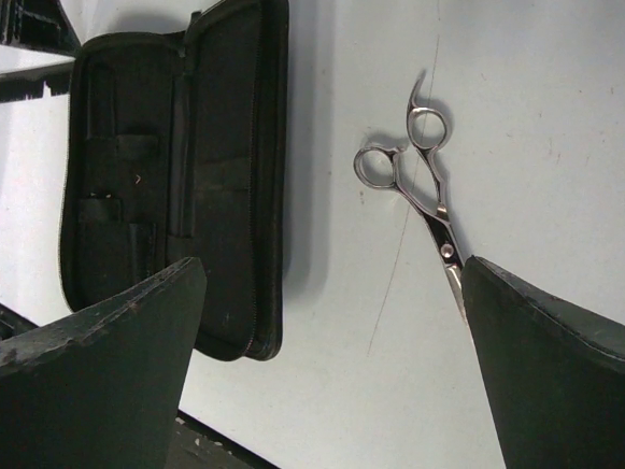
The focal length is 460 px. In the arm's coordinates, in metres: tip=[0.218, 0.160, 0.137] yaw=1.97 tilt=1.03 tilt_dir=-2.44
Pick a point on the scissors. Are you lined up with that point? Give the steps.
Scissors: at (436, 218)
Going straight down, the gripper lands at: (432, 258)
Gap right in the picture ~ 0.004 m
Gap up in the picture ~ 0.021 m
Picture right, in the arm's axes = (cos(yaw), sin(yaw)) = (cos(1.97), sin(1.97)) = (-0.389, 0.921)
Picture up, in the arm's axes = (-sin(yaw), cos(yaw)) = (-0.921, -0.389)
Move = gap right * picture right + gap up * picture up = 0.004 * (-0.389, 0.921) + 0.021 * (-0.921, -0.389) = (-0.021, -0.004) m
Target = tip + move = (0.218, 0.160) + (-0.021, -0.004) = (0.197, 0.156) m
Length of the move = sqrt((-0.021)**2 + (-0.004)**2) = 0.021 m
Lined up (within 0.02 m)? 0.021 >= 0.02, so no
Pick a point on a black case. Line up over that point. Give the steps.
Black case: at (176, 157)
Going straight down, the gripper lands at: (432, 258)
Gap right in the picture ~ -0.179 m
Gap up in the picture ~ 0.070 m
Picture right, in the arm's axes = (cos(yaw), sin(yaw)) = (cos(1.97), sin(1.97)) = (-0.389, 0.921)
Picture up, in the arm's axes = (-sin(yaw), cos(yaw)) = (-0.921, -0.389)
Move = gap right * picture right + gap up * picture up = -0.179 * (-0.389, 0.921) + 0.070 * (-0.921, -0.389) = (0.005, -0.192) m
Target = tip + move = (0.218, 0.160) + (0.005, -0.192) = (0.223, -0.032) m
Length of the move = sqrt(0.005**2 + (-0.192)**2) = 0.192 m
Lined up already (within 0.02 m)? 0.192 >= 0.02, so no
